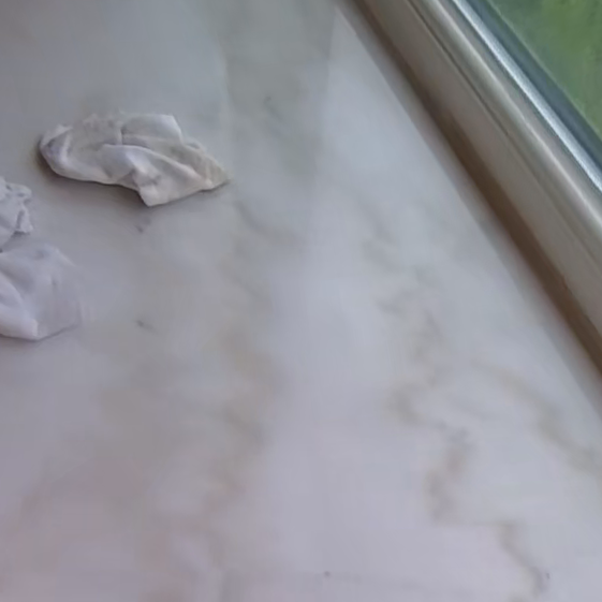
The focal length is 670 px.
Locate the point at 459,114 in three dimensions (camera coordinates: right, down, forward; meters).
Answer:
(0.151, -0.179, 0.642)

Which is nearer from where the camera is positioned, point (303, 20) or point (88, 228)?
point (88, 228)

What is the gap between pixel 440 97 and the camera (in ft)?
2.165

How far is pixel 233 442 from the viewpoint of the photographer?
492mm

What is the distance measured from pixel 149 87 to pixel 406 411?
38.6cm

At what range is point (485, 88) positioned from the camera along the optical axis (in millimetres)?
615

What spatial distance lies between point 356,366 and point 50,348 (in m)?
0.237

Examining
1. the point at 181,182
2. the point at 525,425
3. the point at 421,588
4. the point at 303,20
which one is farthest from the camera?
the point at 303,20

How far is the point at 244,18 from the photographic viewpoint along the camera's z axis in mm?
711

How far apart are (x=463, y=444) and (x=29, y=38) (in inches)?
22.60

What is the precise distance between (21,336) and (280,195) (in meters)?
0.248

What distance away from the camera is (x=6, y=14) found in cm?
69.4

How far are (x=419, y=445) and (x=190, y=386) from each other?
0.573 feet

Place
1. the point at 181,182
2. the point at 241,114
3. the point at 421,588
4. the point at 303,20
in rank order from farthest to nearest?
the point at 303,20 > the point at 241,114 > the point at 181,182 > the point at 421,588

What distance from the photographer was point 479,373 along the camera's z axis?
0.532 meters

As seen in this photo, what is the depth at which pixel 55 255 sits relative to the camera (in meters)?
0.537

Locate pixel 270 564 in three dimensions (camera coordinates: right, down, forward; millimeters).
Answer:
(-20, 176, 455)

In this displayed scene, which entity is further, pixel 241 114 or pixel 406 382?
pixel 241 114

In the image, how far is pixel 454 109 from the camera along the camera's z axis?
64.6cm

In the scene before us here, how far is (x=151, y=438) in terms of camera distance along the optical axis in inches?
19.26

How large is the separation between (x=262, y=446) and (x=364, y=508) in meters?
0.083

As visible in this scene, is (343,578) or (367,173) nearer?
(343,578)

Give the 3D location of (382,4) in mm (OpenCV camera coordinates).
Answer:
(85, -310, 694)
